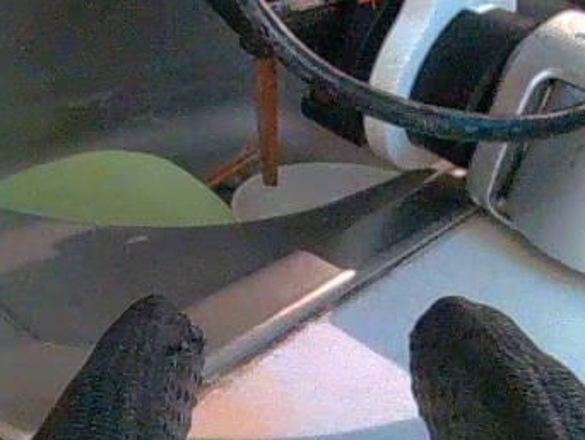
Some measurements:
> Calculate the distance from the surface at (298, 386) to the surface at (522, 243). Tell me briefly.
About 9.6 centimeters apart.
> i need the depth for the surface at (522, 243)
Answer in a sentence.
The surface at (522, 243) sits about 21.4 centimeters away.
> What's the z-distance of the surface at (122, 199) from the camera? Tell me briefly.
49.5 centimeters or so.
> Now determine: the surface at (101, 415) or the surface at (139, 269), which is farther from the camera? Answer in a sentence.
The surface at (139, 269) is farther.
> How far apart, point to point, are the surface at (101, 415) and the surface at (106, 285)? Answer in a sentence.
They're about 10.5 centimeters apart.
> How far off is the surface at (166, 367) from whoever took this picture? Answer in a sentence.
Its depth is about 8.3 centimeters.
